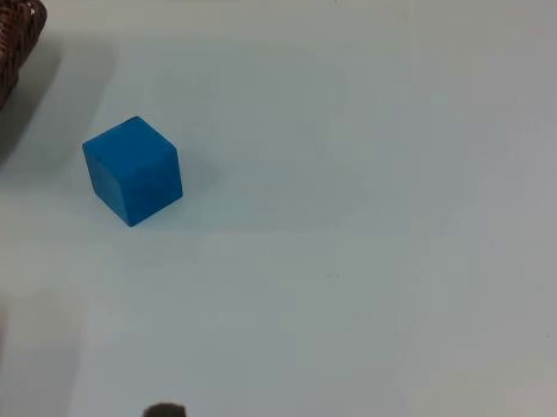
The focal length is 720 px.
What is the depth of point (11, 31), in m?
0.613
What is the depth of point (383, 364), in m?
0.440
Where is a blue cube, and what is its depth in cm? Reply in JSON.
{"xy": [132, 170], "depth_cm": 49.5}
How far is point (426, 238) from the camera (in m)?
0.503
